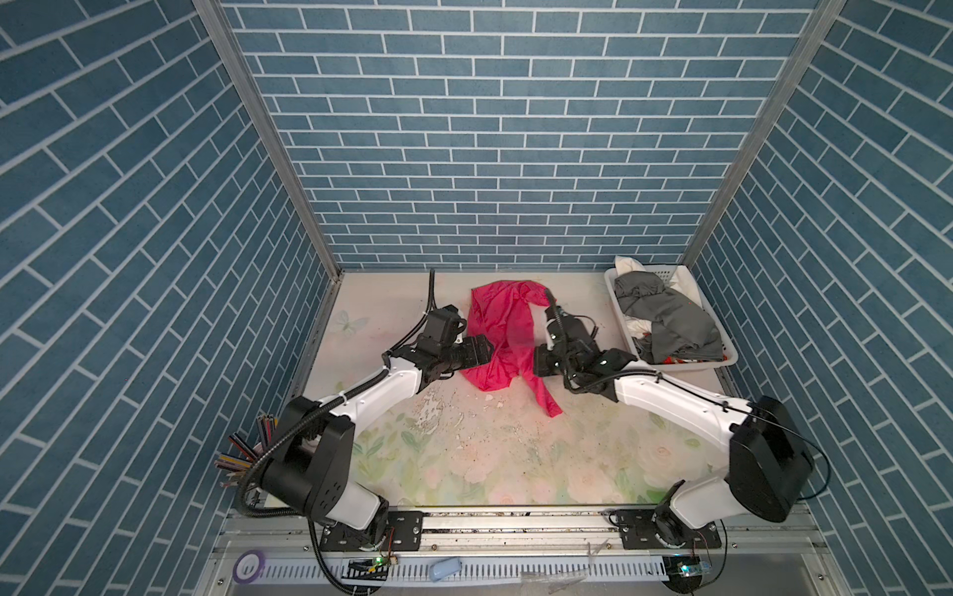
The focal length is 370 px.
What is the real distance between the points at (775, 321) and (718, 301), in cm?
23.0
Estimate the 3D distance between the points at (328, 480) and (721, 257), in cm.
112.5
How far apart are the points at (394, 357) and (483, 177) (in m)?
0.599
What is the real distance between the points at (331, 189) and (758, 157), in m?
1.137
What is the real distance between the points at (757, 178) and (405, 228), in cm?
96.9
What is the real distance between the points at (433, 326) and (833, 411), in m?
0.800
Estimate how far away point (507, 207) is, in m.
1.073
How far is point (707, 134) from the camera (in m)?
0.922
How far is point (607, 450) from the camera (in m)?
0.867
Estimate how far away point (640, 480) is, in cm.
82.6
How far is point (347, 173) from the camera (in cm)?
99.5
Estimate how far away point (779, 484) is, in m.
0.430
